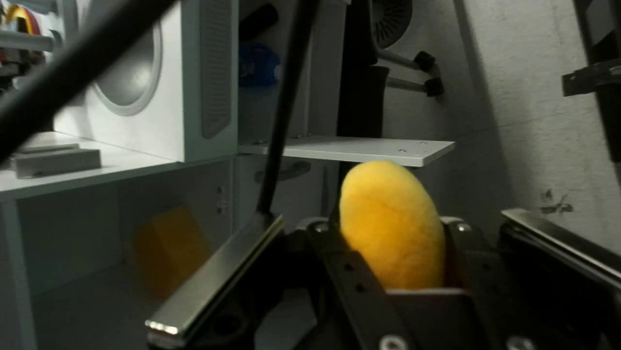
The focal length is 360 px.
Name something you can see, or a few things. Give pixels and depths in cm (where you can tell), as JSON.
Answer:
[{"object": "dark cables", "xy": [286, 97]}, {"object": "floor", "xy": [544, 160], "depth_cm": 100.3}]

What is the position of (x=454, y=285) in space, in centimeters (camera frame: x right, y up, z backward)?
(3.6, -2.8, -9.0)

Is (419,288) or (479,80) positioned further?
(479,80)

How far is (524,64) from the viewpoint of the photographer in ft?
3.242

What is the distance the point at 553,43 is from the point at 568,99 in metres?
0.155

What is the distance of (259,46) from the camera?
0.572 m

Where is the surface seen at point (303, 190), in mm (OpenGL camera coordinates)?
(-11, -25, -597)

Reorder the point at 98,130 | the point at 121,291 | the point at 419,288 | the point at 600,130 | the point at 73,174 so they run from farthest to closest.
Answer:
the point at 600,130 → the point at 121,291 → the point at 98,130 → the point at 73,174 → the point at 419,288

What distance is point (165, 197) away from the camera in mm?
549

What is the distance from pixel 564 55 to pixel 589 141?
9.30 inches

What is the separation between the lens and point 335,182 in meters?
0.680

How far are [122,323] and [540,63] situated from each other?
3.709 feet

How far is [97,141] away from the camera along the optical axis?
474 millimetres

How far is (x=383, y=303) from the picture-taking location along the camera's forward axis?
0.080m

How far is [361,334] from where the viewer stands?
0.235 ft

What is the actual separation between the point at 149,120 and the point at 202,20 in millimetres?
129

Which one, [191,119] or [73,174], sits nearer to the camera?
[73,174]

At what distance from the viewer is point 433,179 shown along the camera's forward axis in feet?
3.867
